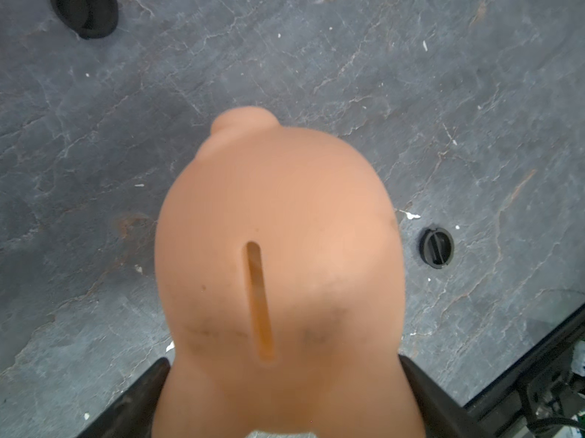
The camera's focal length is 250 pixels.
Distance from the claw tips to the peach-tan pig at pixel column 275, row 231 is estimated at 5.6 centimetres.
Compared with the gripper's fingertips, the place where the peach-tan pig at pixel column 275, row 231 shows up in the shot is higher.
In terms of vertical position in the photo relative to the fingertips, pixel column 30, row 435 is further down.
